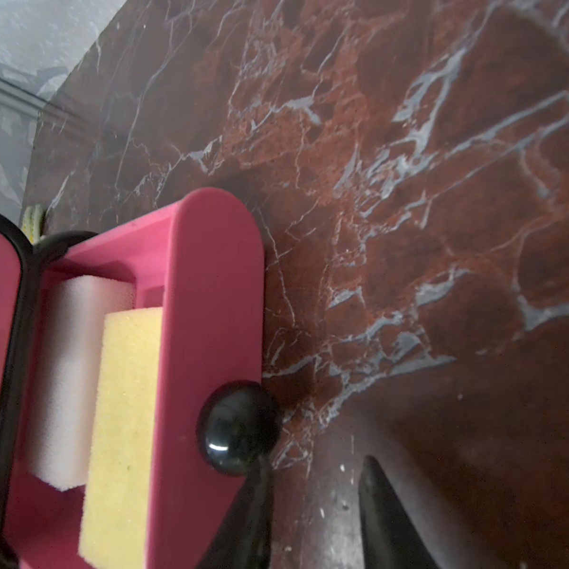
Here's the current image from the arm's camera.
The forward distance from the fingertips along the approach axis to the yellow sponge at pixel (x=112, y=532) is 0.020 m.
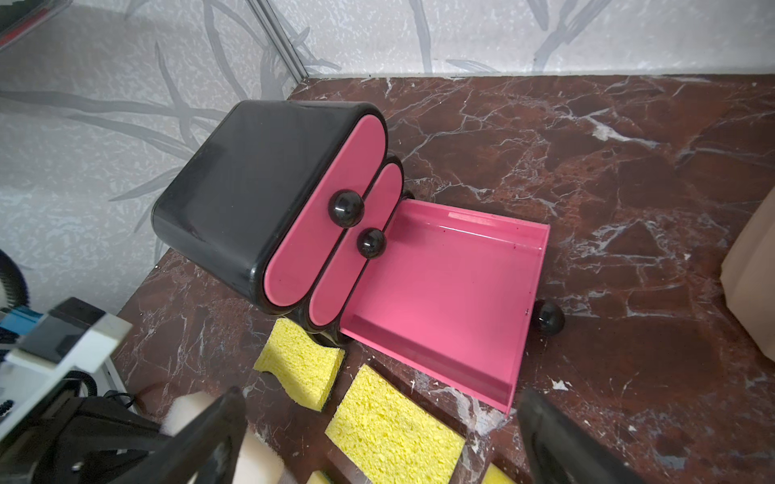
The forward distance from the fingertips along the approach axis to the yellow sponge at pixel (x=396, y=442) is 0.091 m.
